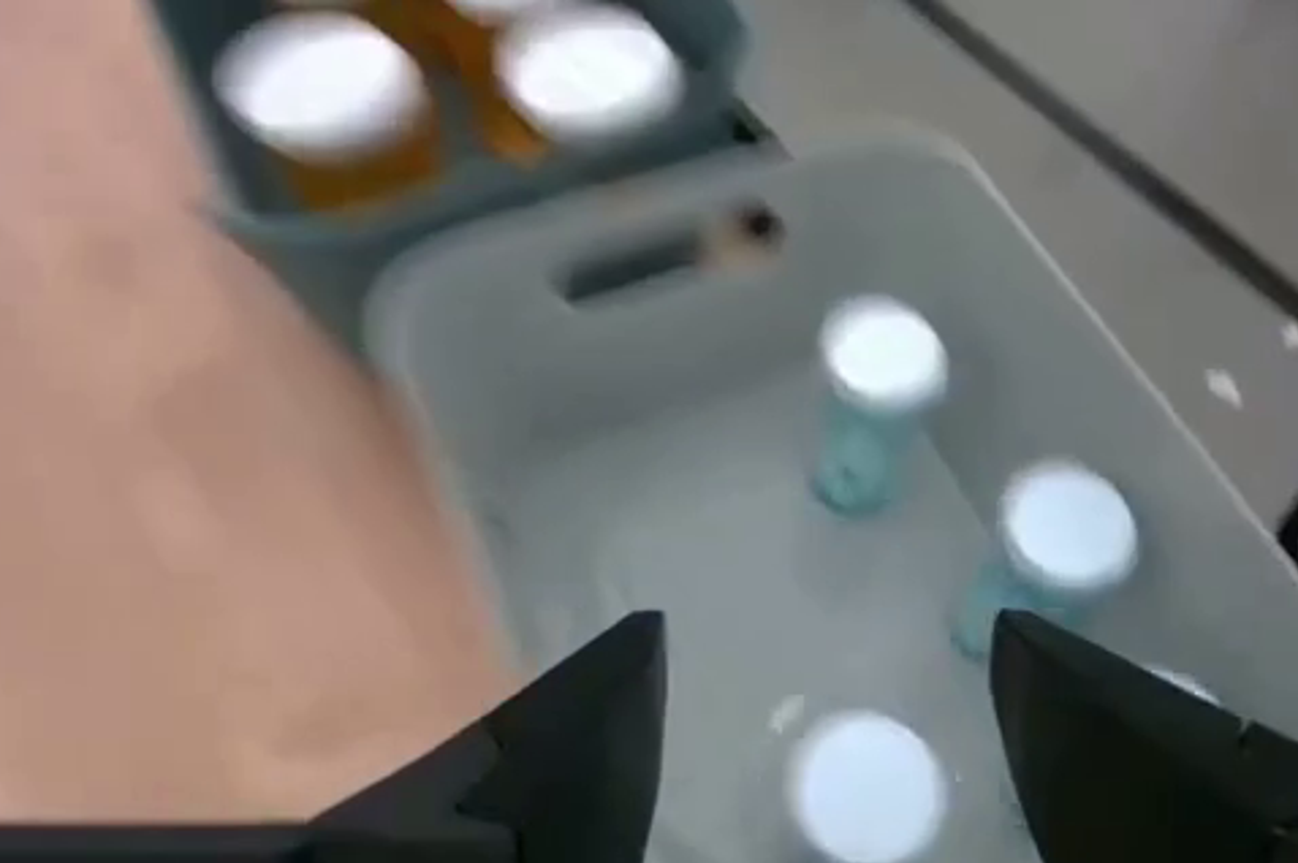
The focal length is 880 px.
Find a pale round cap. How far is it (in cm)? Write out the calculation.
Position in the image: (867, 799)
Opposite edges: (807, 734), (924, 851)
Span in pixels = √((924 - 807)² + (851 - 734)²) = 165 px
Real span ≈ 2.8 cm
Distance = focal length × real span / span in pixels = 880 × 2.8 / 165 = 14.9 cm
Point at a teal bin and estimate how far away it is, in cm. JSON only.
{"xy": [324, 253], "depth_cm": 19.3}
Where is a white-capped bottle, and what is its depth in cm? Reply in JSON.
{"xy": [1060, 560], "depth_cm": 17.2}
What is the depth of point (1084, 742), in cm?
8.2
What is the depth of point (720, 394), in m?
0.263
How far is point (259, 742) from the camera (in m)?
0.214
